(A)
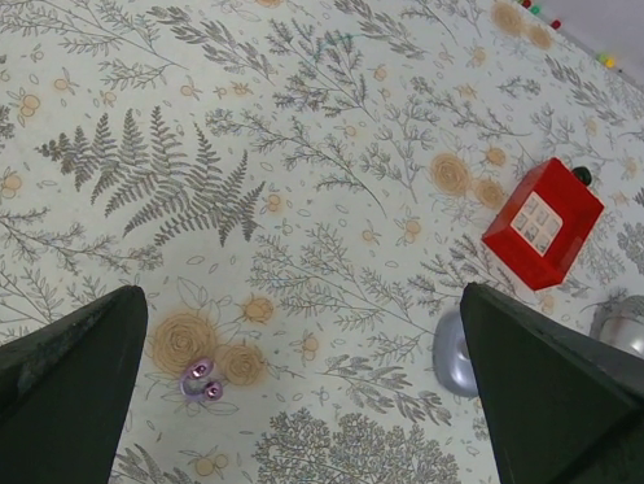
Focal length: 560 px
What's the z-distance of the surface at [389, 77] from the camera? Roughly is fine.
about 49 centimeters
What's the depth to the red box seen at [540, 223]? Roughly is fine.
about 50 centimeters
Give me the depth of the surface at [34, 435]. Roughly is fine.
about 9 centimeters
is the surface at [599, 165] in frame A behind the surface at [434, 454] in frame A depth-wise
yes
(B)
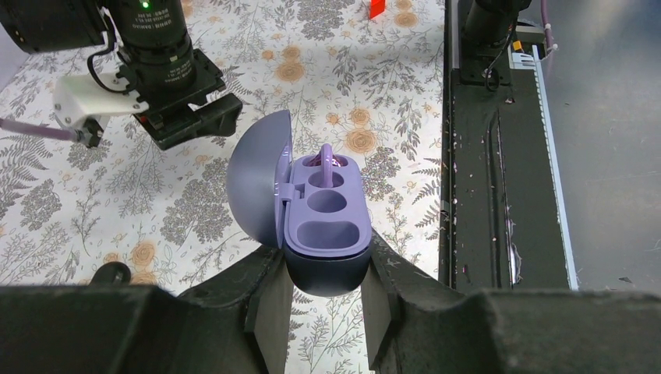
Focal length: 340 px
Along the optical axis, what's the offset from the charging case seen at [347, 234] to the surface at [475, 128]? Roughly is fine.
about 35 centimeters
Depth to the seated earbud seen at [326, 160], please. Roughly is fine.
about 12 centimeters
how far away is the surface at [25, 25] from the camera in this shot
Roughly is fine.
about 24 centimeters
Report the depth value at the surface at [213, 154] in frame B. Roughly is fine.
about 46 centimeters
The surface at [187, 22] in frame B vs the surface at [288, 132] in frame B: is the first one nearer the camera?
no
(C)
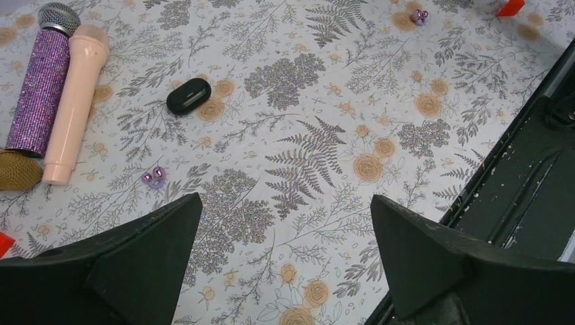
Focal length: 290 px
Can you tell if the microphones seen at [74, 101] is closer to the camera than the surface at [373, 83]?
yes
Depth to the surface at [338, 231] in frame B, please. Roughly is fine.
about 10 centimeters
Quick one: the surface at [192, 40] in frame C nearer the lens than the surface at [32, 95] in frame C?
no
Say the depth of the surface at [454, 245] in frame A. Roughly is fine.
about 47 centimeters
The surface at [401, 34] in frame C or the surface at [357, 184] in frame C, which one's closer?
the surface at [357, 184] in frame C
